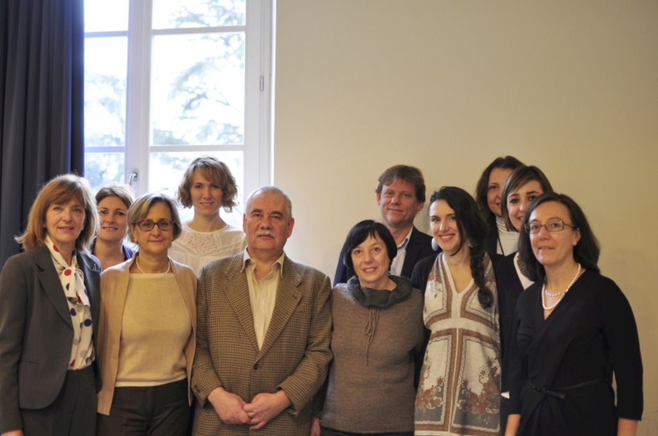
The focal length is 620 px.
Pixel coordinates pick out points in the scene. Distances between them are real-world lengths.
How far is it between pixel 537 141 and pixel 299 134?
1351 millimetres

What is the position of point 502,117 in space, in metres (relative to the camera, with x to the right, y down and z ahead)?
(0.98, -0.57, 3.48)

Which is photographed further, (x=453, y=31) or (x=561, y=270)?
(x=453, y=31)

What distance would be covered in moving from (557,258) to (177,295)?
150 cm

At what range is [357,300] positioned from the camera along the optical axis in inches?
100

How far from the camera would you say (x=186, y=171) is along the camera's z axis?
3.28m

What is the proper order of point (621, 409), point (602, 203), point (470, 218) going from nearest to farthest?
point (621, 409), point (470, 218), point (602, 203)

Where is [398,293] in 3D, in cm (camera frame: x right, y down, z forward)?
(29, 31, 254)

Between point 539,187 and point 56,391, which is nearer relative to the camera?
point 56,391

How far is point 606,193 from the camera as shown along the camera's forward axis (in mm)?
3418

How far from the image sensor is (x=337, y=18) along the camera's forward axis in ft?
11.8

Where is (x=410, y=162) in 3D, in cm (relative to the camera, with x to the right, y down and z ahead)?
(47, -32, 353)

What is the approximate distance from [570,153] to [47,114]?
315 centimetres

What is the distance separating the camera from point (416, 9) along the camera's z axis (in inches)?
140

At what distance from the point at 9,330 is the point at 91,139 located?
2139 mm

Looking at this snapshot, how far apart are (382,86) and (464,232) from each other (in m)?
1.35

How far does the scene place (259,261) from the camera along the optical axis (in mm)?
2645

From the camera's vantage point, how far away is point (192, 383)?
2.47m

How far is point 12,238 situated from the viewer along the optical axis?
3.76 meters

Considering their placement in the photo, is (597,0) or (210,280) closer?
(210,280)

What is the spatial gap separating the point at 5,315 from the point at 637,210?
3125 mm

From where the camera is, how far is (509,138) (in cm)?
348

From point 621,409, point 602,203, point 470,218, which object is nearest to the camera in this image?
point 621,409
